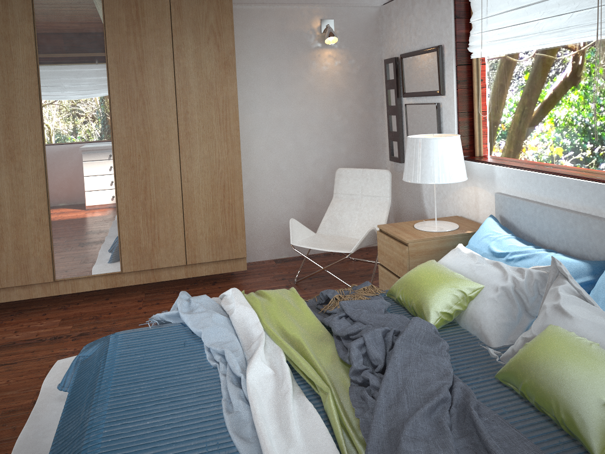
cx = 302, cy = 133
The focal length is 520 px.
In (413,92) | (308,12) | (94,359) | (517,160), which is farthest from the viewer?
(308,12)

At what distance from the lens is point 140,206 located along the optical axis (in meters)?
3.62

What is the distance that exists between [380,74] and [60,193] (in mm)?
2800

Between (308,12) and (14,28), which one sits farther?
(308,12)

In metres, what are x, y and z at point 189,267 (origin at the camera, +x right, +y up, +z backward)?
(-0.82, -0.98, -3.76)

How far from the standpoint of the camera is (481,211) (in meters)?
3.37

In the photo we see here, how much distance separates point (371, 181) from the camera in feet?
13.4

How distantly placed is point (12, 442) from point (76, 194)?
1.66 meters

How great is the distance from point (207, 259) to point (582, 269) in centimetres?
245

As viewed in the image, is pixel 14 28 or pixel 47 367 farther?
pixel 14 28

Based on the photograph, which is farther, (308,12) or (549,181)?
(308,12)

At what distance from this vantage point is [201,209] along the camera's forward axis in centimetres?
373

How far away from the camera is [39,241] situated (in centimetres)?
346

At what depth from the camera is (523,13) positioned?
9.94 feet

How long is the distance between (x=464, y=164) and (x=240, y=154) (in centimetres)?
158

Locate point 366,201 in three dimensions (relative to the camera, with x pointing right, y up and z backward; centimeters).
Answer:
(51, -54, -408)

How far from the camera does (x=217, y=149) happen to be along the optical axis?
3745 millimetres

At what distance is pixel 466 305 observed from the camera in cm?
233

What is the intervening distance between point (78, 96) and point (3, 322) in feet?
5.15

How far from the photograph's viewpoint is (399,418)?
1470mm

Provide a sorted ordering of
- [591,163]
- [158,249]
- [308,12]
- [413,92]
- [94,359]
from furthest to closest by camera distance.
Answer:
[308,12] → [413,92] → [158,249] → [591,163] → [94,359]

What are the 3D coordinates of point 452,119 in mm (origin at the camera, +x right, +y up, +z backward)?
(1056, 97, -3634)

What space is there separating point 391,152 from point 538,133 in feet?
5.45
